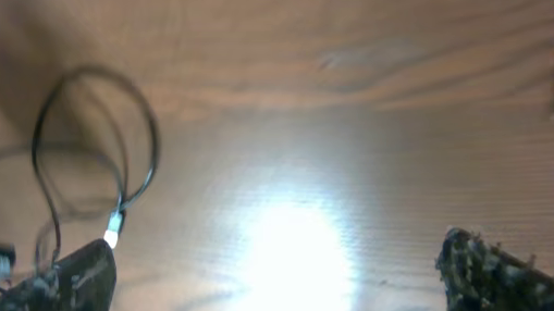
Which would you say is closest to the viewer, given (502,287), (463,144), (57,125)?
(502,287)

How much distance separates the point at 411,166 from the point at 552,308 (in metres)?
0.252

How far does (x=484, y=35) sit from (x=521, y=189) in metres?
0.126

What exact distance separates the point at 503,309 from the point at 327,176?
0.256 meters

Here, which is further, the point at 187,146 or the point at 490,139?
the point at 187,146

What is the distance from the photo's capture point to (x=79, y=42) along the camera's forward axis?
0.370 metres

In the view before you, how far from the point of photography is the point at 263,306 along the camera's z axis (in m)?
0.376

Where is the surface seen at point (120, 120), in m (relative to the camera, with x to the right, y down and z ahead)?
(-0.170, -0.039, 0.377)

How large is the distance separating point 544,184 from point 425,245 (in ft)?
0.341

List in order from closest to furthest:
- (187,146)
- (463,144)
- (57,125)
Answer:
(463,144), (187,146), (57,125)

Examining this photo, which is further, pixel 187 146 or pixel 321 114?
pixel 187 146

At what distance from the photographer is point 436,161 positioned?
0.300m

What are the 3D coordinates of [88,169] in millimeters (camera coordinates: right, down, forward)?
(-218, 16, 403)

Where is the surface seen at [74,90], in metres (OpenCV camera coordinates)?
(-0.227, -0.073, 0.385)

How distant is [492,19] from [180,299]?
16.05 inches

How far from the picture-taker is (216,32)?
328 mm

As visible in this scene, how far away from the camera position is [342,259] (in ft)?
1.118

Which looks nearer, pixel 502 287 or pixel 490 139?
pixel 502 287

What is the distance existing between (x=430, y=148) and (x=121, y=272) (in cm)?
36.7

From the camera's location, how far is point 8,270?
309 millimetres

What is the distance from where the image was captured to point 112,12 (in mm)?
352

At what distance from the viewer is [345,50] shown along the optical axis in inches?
11.84

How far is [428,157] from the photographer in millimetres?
301
